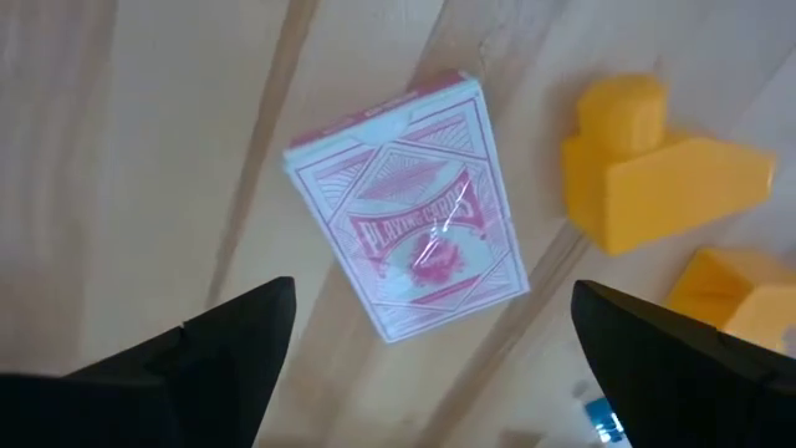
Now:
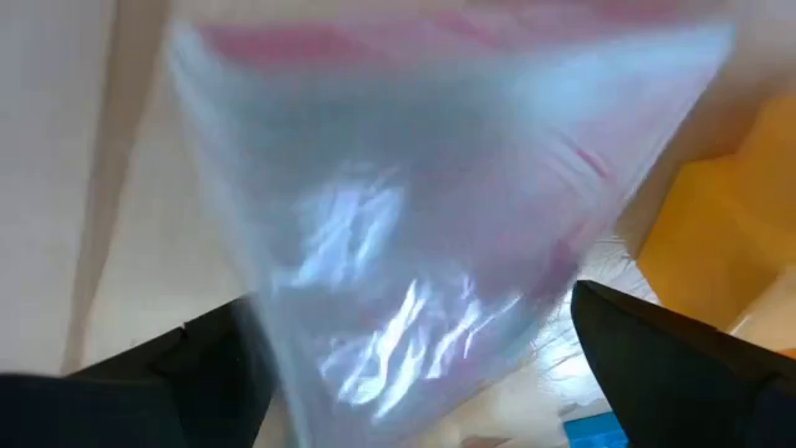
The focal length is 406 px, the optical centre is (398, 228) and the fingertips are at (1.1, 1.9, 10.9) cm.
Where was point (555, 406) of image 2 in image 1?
[569, 381]
